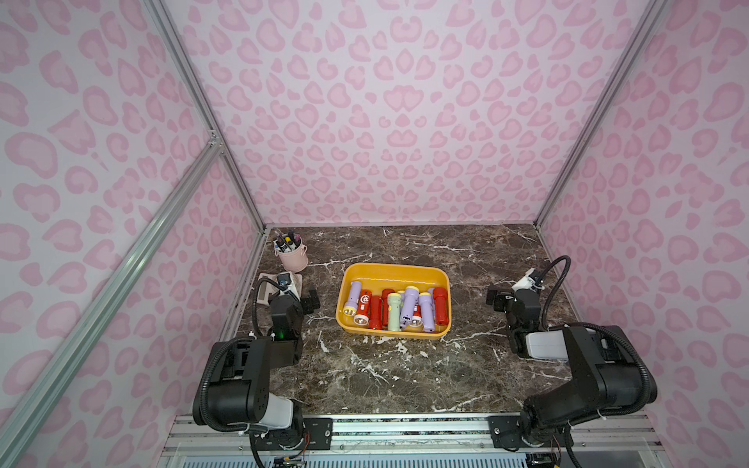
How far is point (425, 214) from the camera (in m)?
1.234
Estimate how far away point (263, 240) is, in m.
1.218
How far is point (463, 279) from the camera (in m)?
1.059
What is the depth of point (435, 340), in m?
0.913
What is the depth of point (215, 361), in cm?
43.2
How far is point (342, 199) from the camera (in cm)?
117.3
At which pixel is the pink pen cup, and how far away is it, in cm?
(294, 261), 105.5 cm
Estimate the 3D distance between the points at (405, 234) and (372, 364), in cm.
53.4
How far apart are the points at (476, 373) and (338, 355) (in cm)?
41.2
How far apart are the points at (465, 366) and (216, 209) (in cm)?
94.1
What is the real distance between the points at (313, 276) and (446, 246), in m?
0.524
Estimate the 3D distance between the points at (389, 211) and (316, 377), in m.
0.688
